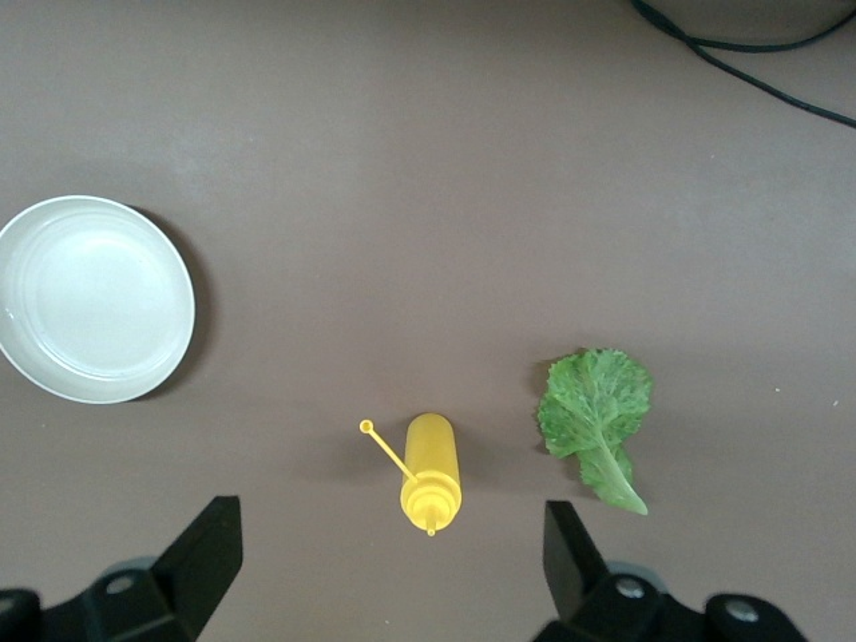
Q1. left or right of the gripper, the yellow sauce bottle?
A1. I'd say right.

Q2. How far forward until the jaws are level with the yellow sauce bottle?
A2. Around 8.4 inches forward.

